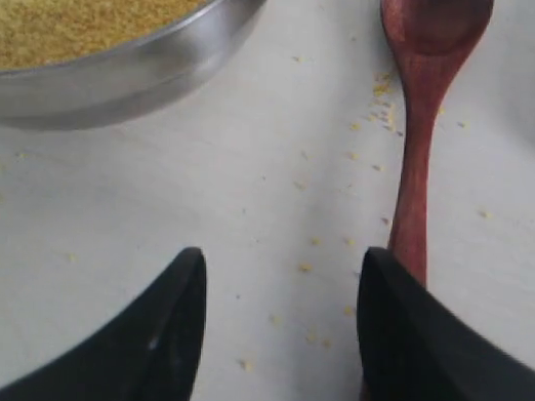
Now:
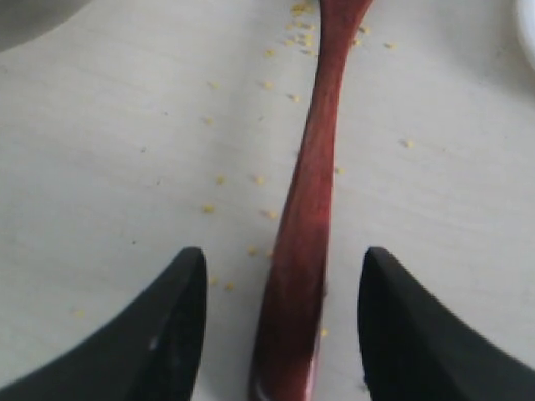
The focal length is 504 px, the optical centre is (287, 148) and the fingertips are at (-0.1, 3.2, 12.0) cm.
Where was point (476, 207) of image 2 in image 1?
out of view
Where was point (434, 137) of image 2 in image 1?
[508, 210]
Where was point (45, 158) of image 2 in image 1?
[156, 215]
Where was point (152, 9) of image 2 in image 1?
[250, 85]
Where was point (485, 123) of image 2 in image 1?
out of view
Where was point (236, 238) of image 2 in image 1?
[331, 297]
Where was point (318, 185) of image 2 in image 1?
[414, 251]
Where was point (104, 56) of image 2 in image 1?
[208, 125]
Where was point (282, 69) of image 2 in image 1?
[366, 141]
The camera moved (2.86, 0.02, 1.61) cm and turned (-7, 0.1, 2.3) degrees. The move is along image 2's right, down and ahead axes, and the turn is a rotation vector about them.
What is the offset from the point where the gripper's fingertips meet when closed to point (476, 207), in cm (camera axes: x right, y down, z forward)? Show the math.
Same point in image 1: out of view, so can't triangulate
Estimated depth ≈ 14.4 cm
Right of the camera = (x − centre x) × depth / focal length = (476 − 287) × 14.4 / 504 = 5.4 cm
Down from the camera = (y − centre y) × depth / focal length = (207 − 148) × 14.4 / 504 = 1.7 cm
Offset = (right, down, depth) − fingertips = (5.4, 1.7, 14.4) − (-0.1, 3.2, 12.0) = (5.5, -1.5, 2.4) cm
If I closed now, would that point be between the fingertips? no
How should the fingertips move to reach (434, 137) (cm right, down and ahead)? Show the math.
Same point in image 1: (508, 210)
Lens distortion: small
With the camera's turn undone = (508, 210) rotated by (7, -0.1, -2.3) degrees = (507, 139)
Parallax in x = 507 − 434 = 73 px
Pixels from centre = 507 − 287 = 220 px
Depth = (focal length × move right − pixels from centre × move ahead) / parallax = (504 × 2.86 − 220 × 1.61) / 73 = (1441.44 − 354.2) / 73 = 1087.24 / 73 = 14.9 cm
Right of the camera = (x − centre x) × depth / focal length = (434 − 287) × 14.9 / 504 = 4.3 cm
Down from the camera = (y − centre y) × depth / focal length = (137 − 148) × 14.9 / 504 = -0.3 cm
Offset = (right, down, depth) − fingertips = (4.3, -0.3, 14.9) − (-0.1, 3.2, 12.0) = (4.4, -3.5, 2.9) cm
If I closed now, would that point be between the fingertips? no
